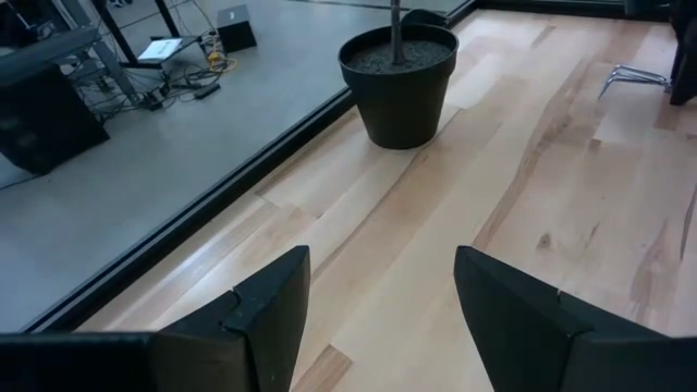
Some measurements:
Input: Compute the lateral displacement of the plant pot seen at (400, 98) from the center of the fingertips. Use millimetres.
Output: Right by 35 mm
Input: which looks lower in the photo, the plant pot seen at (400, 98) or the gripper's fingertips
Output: The gripper's fingertips
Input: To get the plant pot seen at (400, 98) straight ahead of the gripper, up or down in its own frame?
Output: Up
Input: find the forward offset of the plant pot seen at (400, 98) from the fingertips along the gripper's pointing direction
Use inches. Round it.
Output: 10 in
